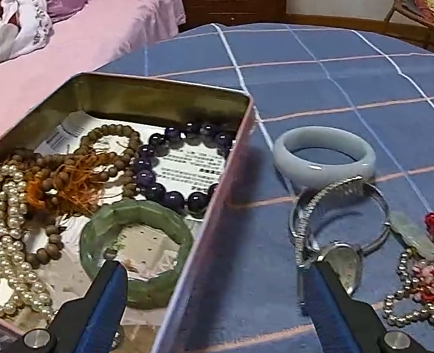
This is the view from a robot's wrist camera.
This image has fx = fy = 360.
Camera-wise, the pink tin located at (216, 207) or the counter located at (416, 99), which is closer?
The pink tin.
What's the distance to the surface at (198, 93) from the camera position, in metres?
0.253 metres.
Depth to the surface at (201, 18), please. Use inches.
65.4 inches.
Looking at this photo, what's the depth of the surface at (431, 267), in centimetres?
17.5 centimetres.
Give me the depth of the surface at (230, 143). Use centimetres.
25.7 centimetres.
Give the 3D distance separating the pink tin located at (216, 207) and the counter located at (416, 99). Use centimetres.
26.5 centimetres.
